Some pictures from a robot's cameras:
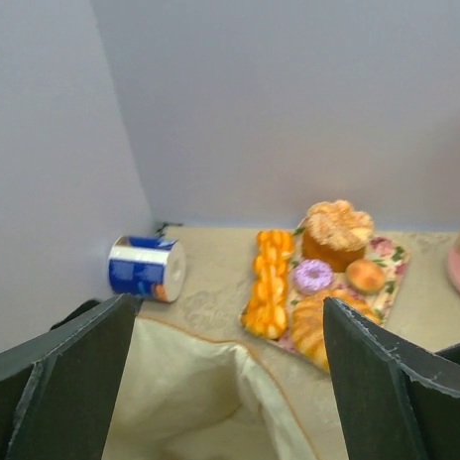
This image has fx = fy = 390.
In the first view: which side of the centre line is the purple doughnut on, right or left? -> Right
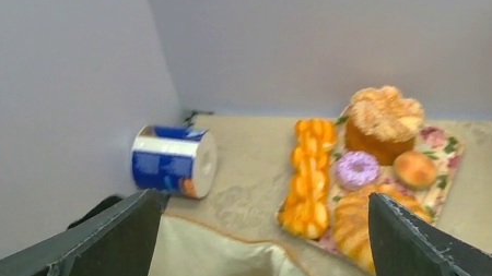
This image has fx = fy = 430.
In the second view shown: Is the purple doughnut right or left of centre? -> Right
